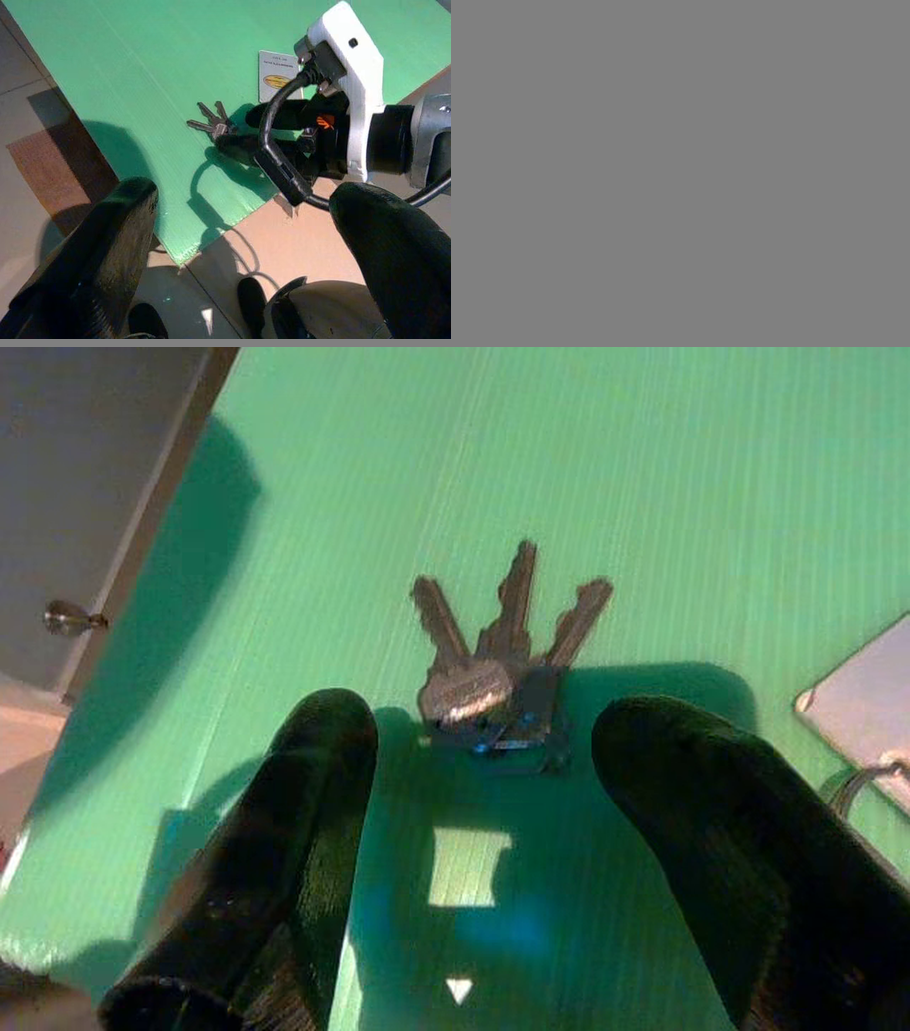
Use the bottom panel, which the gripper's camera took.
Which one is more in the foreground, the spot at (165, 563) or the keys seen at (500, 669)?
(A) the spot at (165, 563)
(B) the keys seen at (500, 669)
(B)
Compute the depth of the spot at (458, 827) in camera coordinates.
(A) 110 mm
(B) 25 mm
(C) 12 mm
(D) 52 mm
(A)
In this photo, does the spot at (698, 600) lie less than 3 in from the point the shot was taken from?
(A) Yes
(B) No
(B)
